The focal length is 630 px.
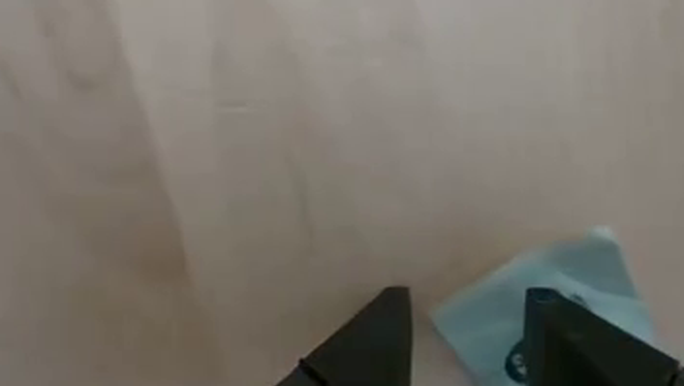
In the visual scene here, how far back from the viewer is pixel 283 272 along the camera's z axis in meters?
0.113

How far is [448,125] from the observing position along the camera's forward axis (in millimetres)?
113

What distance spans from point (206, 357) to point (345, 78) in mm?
55

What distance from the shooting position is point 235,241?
0.366ft

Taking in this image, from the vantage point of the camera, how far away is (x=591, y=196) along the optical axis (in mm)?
118

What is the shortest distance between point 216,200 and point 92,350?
0.109 ft

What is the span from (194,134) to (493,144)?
0.053 meters

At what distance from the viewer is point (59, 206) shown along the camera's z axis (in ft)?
0.353

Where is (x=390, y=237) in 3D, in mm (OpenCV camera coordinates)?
(9, 8, 114)

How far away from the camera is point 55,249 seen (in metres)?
0.108

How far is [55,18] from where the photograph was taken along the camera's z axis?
104 mm

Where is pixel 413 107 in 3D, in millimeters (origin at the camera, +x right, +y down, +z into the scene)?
(13, -15, 112)

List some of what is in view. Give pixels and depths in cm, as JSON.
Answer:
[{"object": "sachet", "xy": [458, 324], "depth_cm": 11.8}]

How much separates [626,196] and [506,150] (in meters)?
0.027

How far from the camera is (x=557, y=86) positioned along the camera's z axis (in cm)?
11.5
